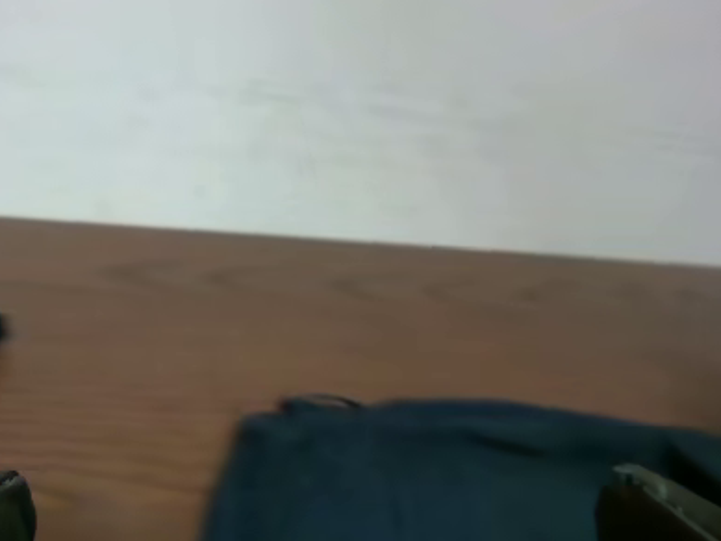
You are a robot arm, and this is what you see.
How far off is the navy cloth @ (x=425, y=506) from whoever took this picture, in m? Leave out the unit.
0.319
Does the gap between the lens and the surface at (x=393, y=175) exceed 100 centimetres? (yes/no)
no
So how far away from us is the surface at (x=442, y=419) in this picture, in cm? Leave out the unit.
37.8
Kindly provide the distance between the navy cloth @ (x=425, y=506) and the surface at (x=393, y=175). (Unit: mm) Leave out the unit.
370
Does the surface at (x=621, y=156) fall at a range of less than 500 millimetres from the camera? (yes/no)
no
